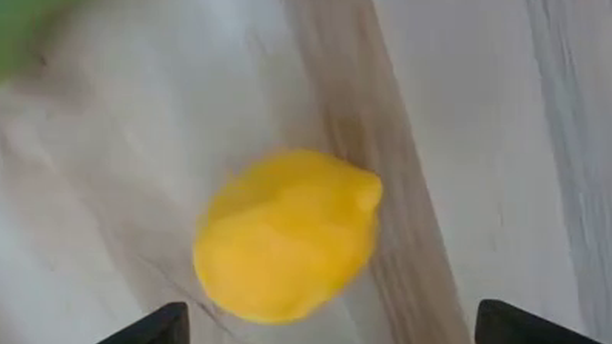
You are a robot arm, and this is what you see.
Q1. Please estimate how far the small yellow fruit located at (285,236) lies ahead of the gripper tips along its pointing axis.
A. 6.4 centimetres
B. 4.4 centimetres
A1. B

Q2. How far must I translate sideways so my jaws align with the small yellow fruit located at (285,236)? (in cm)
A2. 1.1 centimetres to the left

